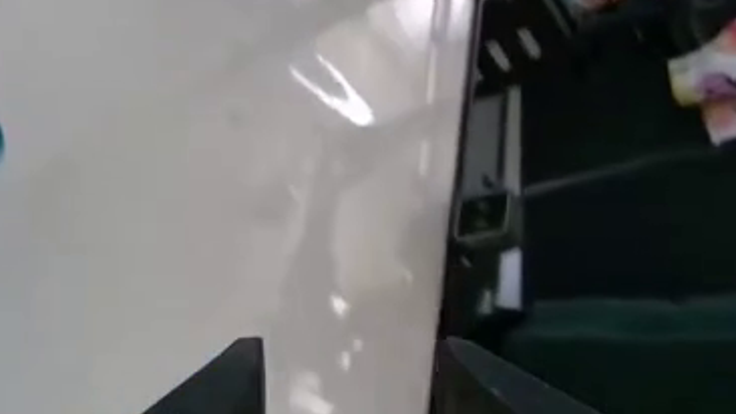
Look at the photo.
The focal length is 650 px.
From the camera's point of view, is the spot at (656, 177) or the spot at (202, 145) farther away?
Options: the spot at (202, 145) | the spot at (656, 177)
the spot at (656, 177)
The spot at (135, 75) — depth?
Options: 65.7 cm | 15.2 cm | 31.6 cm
31.6 cm
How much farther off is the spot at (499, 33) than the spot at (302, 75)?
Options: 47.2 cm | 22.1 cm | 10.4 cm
47.2 cm
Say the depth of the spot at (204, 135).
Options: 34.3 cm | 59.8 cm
34.3 cm
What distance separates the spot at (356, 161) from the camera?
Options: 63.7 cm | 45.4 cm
45.4 cm
